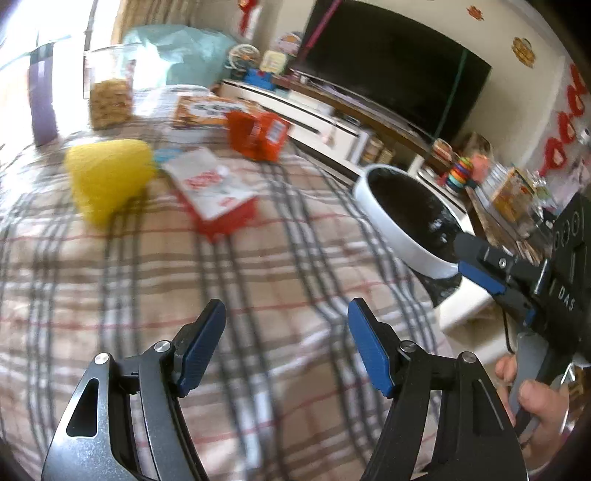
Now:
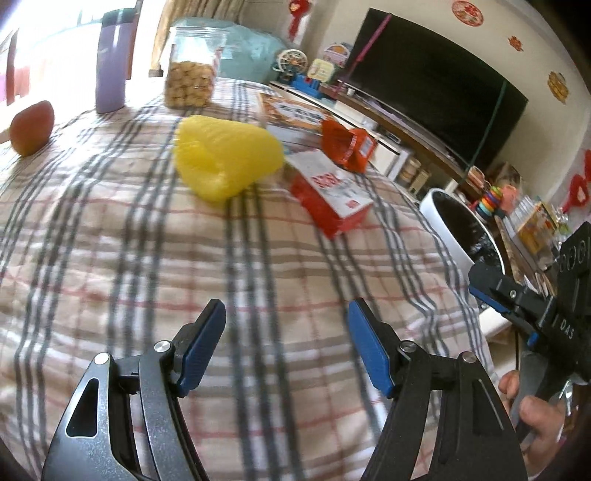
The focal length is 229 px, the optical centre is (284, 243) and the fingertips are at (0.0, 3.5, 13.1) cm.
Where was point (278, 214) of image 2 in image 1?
[155, 226]
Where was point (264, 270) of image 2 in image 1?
[131, 287]
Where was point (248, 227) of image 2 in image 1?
[124, 244]
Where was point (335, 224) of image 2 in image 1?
[205, 227]
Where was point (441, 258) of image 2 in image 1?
[369, 246]
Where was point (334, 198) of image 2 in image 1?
[204, 199]
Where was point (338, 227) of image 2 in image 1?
[211, 230]
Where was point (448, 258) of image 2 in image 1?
[380, 246]
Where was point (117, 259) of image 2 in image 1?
[30, 288]
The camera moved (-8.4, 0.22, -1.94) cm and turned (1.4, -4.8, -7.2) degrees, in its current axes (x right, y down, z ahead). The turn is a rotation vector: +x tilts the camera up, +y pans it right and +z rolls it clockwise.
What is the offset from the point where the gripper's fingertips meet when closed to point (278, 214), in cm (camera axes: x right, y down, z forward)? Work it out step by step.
Same point in image 1: (155, 226)
Lens distortion: too large to triangulate
Estimated depth: about 19.4 cm
Right of the camera = (x - centre x) * depth / focal length = (278 - 284) * 19.4 / 229 = -0.5 cm
Down from the camera = (y - centre y) * depth / focal length = (214 - 243) * 19.4 / 229 = -2.5 cm
From the fingertips = (right, down, depth) - fingertips = (-0.5, -2.5, 19.4) - (0.0, 3.5, 13.1) = (-0.5, -6.0, 6.3) cm
If I closed now, would that point be between the fingertips? no
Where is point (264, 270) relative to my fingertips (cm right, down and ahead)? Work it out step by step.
Same point in image 1: (131, 287)
Lens distortion: too large to triangulate
Estimated depth: about 15.8 cm
Right of the camera = (x - centre x) * depth / focal length = (264 - 284) * 15.8 / 229 = -1.4 cm
Down from the camera = (y - centre y) * depth / focal length = (270 - 243) * 15.8 / 229 = 1.9 cm
From the fingertips = (right, down, depth) - fingertips = (-1.4, 1.9, 15.8) - (0.0, 3.5, 13.1) = (-1.4, -1.6, 2.7) cm
If I closed now, would that point be between the fingertips? no
